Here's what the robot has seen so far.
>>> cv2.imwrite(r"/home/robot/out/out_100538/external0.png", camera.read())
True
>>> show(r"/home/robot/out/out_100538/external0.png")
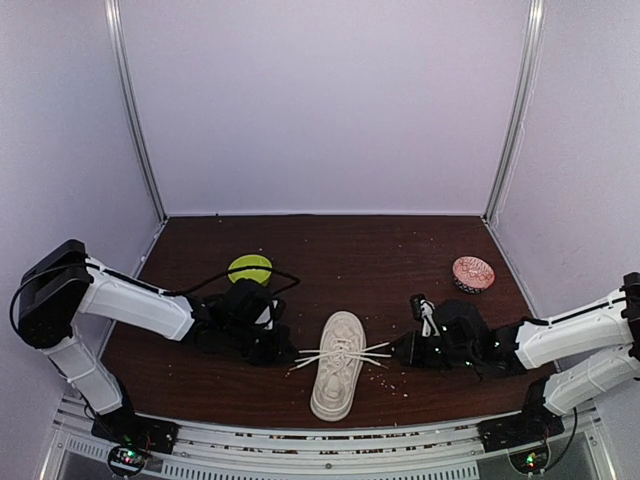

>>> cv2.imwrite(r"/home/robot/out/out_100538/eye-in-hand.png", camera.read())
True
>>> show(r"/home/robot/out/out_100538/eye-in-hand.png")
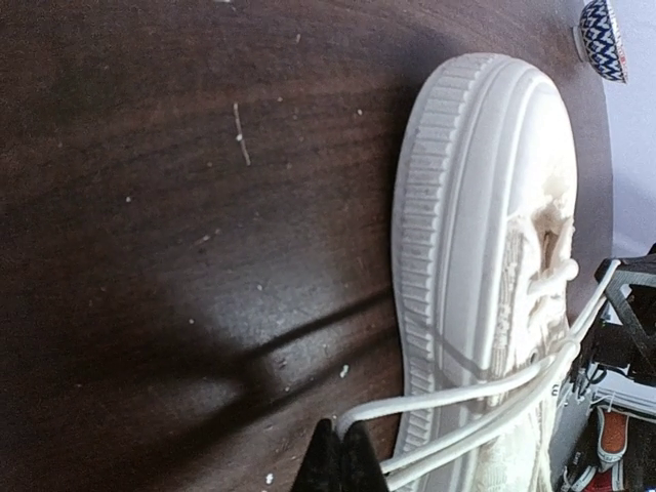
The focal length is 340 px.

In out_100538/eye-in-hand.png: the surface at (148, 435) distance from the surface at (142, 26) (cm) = 11
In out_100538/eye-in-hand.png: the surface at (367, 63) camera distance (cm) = 11
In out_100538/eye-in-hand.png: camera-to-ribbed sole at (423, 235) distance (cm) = 11
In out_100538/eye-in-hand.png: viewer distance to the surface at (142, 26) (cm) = 7
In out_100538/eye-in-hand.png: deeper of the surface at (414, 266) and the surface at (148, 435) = surface at (414, 266)
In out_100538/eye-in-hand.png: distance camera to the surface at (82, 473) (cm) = 7
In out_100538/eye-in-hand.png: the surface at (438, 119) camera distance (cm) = 11
